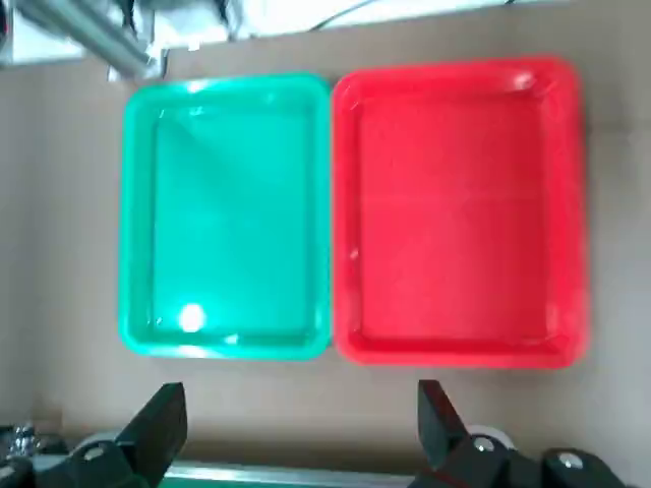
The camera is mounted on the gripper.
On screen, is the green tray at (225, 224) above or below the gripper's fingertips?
The green tray at (225, 224) appears above the gripper's fingertips in the image.
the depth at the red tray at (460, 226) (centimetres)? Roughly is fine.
Around 45 cm.
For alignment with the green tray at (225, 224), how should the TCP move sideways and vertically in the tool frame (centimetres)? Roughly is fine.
12 cm left and 4 cm up, then it's aligned.
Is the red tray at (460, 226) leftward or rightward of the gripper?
Right!
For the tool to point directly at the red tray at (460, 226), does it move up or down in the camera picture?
In the picture, up.
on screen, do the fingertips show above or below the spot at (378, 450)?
The fingertips appear above the spot at (378, 450) in the shot.
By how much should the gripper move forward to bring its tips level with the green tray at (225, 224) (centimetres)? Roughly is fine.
34 cm from the fingertips.
